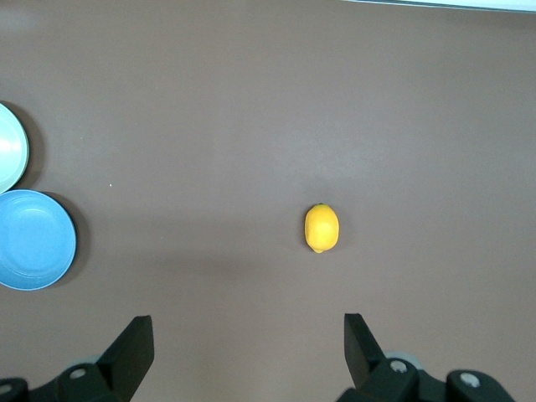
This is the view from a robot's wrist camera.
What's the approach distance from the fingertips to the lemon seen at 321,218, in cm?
41.5
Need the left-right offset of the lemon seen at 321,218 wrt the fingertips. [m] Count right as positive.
0.106
